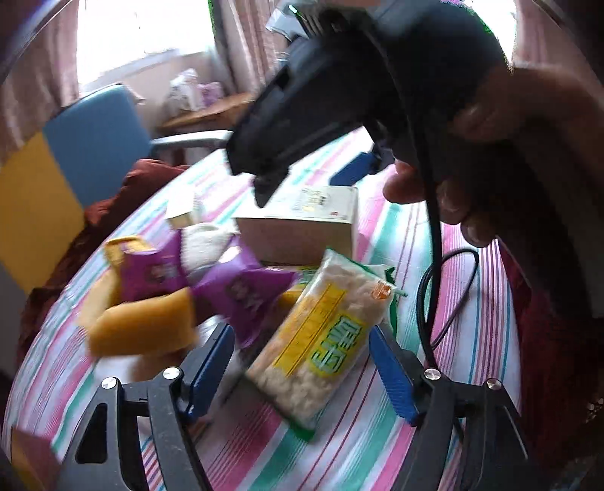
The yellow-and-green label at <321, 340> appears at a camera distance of 13 cm.
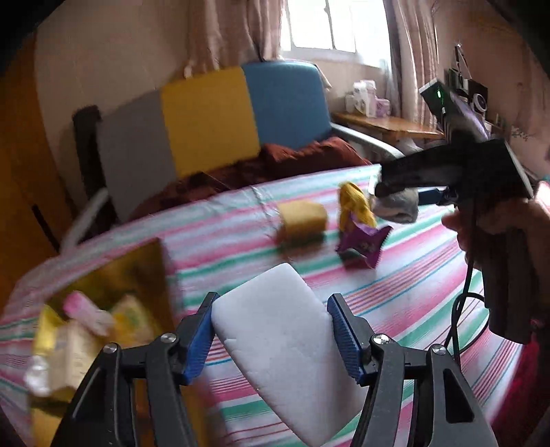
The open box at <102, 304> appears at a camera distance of 24 cm.
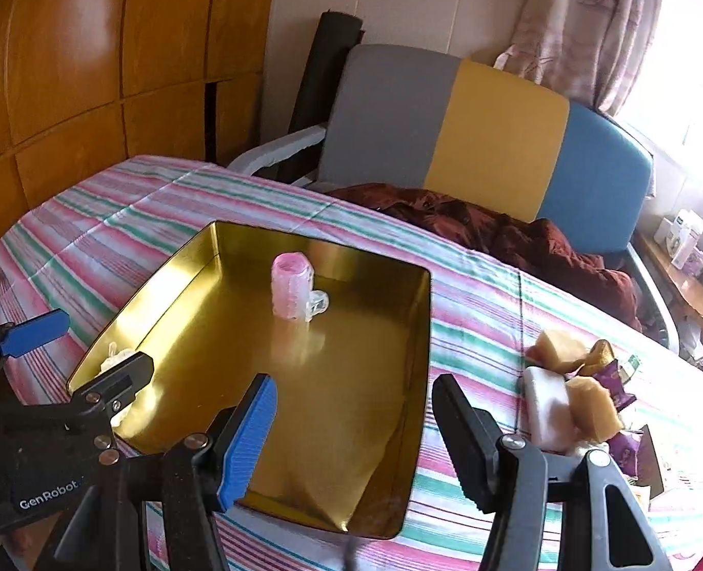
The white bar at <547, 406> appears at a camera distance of 27 cm.
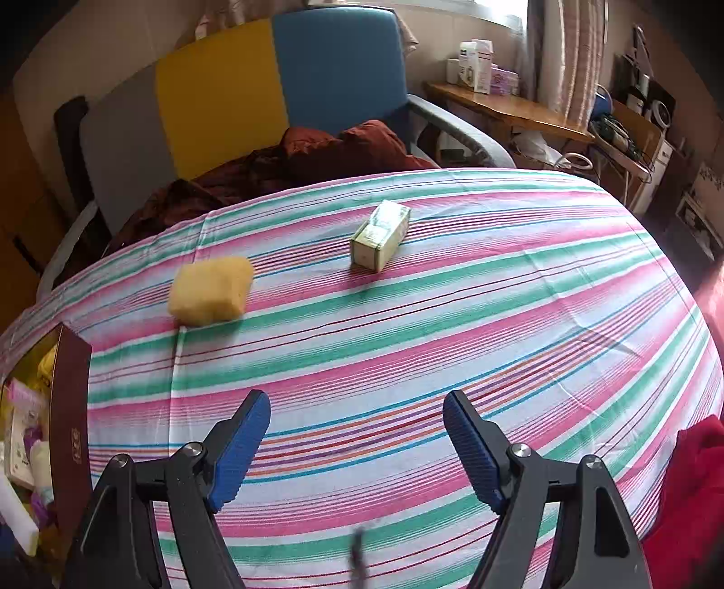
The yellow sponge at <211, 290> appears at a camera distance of 21 cm.
